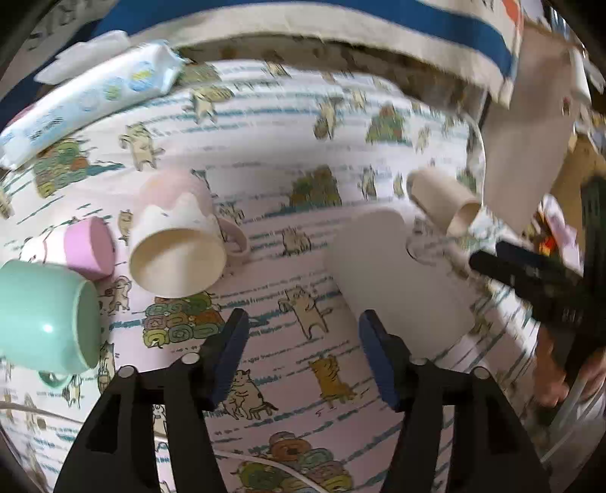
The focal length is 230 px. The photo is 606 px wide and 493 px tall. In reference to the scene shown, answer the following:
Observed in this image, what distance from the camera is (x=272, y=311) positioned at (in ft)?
0.63

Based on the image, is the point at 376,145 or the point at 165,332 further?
the point at 376,145

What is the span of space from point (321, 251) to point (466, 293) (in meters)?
0.18

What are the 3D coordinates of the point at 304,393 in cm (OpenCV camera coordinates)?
(0.2, 10.2, 14.7)

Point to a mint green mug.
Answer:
(46, 315)

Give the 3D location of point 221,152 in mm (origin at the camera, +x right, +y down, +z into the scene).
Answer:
(-80, -101, 208)

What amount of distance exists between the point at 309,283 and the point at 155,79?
0.23 meters

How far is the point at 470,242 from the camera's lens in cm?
30.0

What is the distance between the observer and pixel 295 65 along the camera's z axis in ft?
0.85

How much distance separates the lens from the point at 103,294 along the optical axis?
17.1cm

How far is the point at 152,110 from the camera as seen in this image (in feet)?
0.47

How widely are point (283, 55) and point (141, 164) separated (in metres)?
0.28

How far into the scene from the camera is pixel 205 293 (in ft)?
0.64

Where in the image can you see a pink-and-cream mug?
(178, 235)

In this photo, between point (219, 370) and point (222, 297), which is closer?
point (219, 370)

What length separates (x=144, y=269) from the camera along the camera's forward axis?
0.16 meters

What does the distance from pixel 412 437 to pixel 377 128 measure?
318 mm

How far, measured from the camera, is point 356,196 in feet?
1.07

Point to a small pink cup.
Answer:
(89,247)
